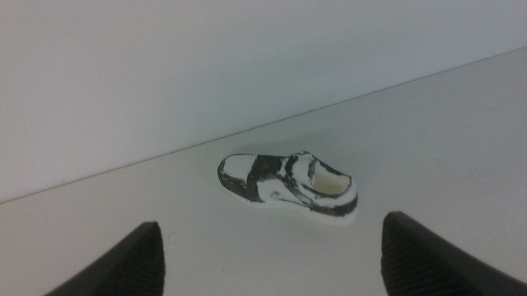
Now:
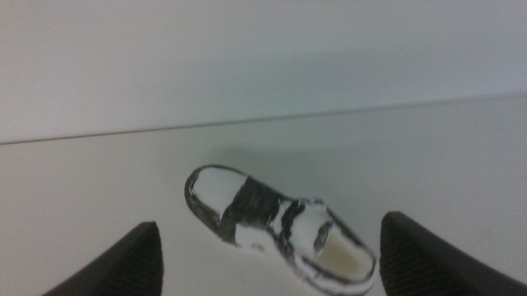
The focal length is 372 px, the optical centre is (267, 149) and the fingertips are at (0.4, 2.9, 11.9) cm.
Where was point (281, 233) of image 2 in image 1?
[286, 174]
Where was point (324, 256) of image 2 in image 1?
[317, 184]
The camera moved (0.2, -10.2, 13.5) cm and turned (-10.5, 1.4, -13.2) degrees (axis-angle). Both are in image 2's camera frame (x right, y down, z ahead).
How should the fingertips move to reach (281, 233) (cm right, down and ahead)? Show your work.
Same point in image 1: (286, 174)
Lens distortion: small
Corrected for the turn = (286, 174) rotated by (10.5, -1.4, 13.2) degrees = (279, 109)
Disparity in y = 109 − 233 = -124 px
Pixels from centre = 109 − 149 = -40 px
Depth = (focal length × move down − pixels from centre × move ahead) / disparity = (372 × (-10.2) − (-40) × 13.5) / (-124) = (-3794.4 − (-540)) / (-124) = -3254.4 / (-124) = 26.2 cm
Right of the camera = (x − centre x) × depth / focal length = (281 − 267) × 26.2 / 372 = 1.0 cm
Down from the camera = (y − centre y) × depth / focal length = (233 − 149) × 26.2 / 372 = 5.9 cm
Offset = (right, down, depth) − fingertips = (1.0, 5.9, 26.2) − (0.4, 2.9, 11.9) = (0.6, 3.0, 14.3) cm
Between the fingers? no
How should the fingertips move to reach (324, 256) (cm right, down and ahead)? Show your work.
Same point in image 1: (317, 184)
Lens distortion: small
Corrected for the turn = (317, 184) rotated by (10.5, -1.4, 13.2) degrees = (306, 126)
Disparity in y = 126 − 256 = -130 px
Pixels from centre = 126 − 149 = -23 px
Depth = (focal length × move down − pixels from centre × move ahead) / disparity = (372 × (-10.2) − (-23) × 13.5) / (-130) = (-3794.4 − (-310.5)) / (-130) = -3483.9 / (-130) = 26.8 cm
Right of the camera = (x − centre x) × depth / focal length = (324 − 267) × 26.8 / 372 = 4.1 cm
Down from the camera = (y − centre y) × depth / focal length = (256 − 149) × 26.8 / 372 = 7.7 cm
Offset = (right, down, depth) − fingertips = (4.1, 7.7, 26.8) − (0.4, 2.9, 11.9) = (3.7, 4.8, 14.9) cm
Between the fingers? no
